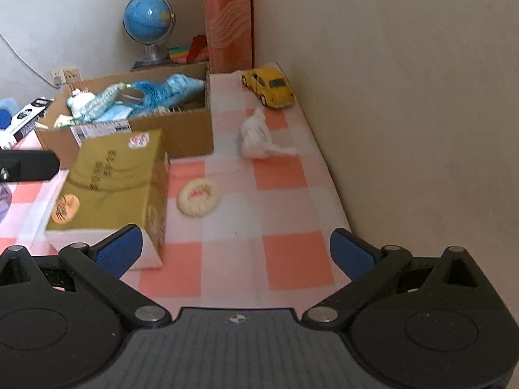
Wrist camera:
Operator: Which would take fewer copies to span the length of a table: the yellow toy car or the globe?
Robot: The globe.
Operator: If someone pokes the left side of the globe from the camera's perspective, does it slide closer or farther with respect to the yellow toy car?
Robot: Closer.
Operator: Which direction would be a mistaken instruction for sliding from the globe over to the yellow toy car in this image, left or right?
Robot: Left.
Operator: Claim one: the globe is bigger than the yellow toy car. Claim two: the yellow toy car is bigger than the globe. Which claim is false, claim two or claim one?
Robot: Claim two.
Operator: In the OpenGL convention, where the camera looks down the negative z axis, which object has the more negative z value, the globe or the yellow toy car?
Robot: The globe.
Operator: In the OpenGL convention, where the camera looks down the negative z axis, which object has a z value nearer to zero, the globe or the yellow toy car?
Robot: The yellow toy car.
